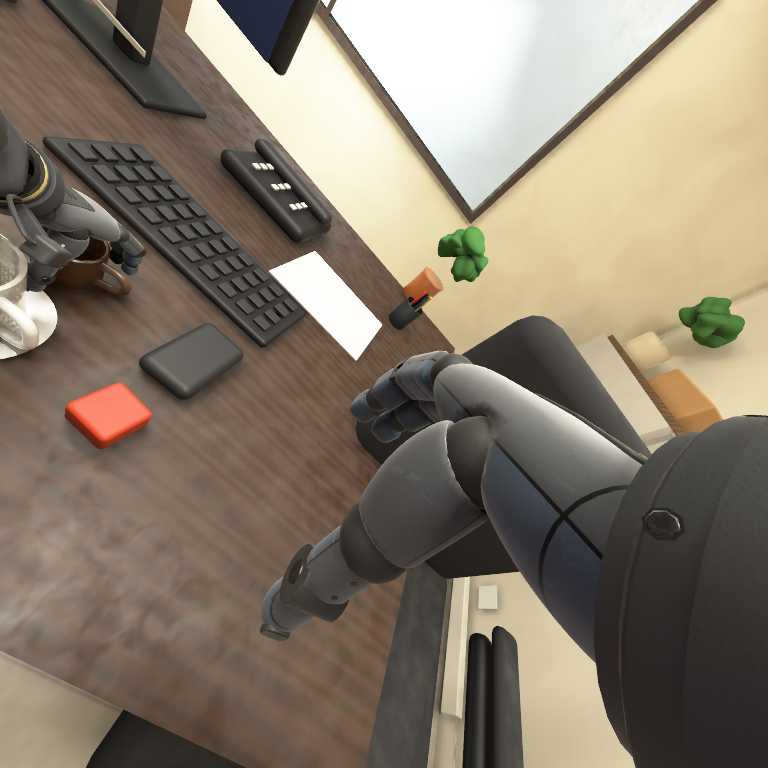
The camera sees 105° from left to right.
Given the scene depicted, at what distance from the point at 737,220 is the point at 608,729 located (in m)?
2.26

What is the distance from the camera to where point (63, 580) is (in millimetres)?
274

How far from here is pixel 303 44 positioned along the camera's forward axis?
62.80 inches

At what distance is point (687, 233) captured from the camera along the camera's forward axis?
1574mm

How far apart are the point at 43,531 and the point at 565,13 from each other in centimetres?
230.3

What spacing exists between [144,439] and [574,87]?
2154mm

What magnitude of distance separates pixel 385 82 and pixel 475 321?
145.2 cm

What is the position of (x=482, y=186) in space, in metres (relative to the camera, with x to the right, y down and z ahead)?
(0.567, -1.138, 1.702)

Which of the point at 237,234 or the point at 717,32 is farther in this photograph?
the point at 717,32

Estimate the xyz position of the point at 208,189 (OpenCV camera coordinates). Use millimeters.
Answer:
(-388, -430, 654)

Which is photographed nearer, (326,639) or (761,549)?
(761,549)

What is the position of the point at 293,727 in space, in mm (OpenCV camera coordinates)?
(-103, 391, 337)

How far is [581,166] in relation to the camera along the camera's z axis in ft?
5.08

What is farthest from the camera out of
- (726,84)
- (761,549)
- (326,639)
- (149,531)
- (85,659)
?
(726,84)

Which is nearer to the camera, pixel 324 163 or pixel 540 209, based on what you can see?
pixel 540 209

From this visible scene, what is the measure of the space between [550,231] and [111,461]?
2.15 meters

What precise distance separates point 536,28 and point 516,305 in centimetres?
128.8

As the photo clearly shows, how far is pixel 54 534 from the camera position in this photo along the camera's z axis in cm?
28.3

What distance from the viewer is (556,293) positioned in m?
1.91

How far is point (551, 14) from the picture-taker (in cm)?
129.7

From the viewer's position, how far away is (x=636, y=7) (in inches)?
48.23

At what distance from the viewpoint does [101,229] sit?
320 mm

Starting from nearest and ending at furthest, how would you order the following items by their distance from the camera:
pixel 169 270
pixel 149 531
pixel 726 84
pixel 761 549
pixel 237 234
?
pixel 761 549, pixel 149 531, pixel 169 270, pixel 237 234, pixel 726 84
